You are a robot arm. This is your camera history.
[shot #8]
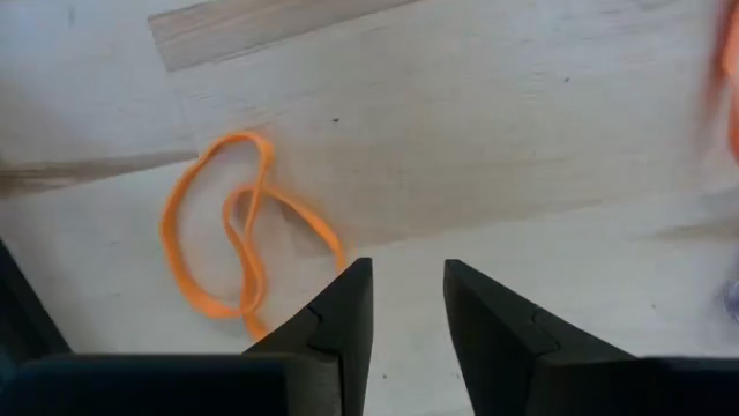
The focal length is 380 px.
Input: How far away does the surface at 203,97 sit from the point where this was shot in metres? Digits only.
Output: 0.117
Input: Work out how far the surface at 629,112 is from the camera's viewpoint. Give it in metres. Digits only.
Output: 0.118
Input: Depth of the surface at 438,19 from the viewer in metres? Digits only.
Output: 0.108
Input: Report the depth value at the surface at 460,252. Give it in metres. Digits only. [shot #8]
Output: 0.138
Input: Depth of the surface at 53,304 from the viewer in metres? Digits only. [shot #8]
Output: 0.148
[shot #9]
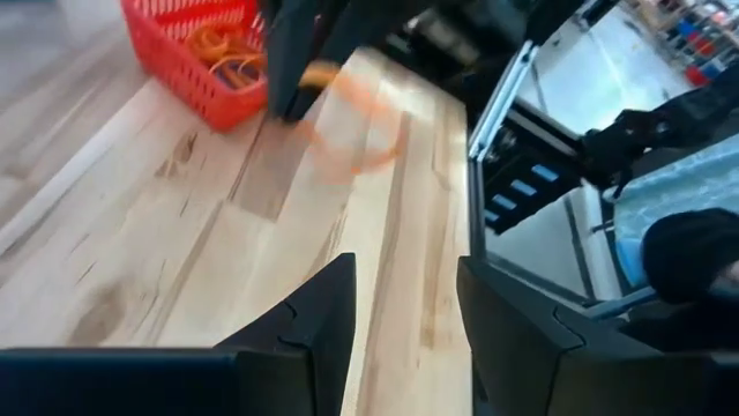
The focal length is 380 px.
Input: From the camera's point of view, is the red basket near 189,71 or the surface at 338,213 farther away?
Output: surface at 338,213
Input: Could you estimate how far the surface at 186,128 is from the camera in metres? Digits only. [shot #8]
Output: 0.121
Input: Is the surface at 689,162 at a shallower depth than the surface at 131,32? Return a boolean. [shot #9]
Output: False
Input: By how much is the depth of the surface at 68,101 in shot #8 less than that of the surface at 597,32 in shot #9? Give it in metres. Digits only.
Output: 4.231
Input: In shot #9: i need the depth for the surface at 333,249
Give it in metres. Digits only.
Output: 0.294
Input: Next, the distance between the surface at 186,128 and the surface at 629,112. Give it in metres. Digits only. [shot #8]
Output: 0.143
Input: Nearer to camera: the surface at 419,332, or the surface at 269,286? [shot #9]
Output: surface at 269,286
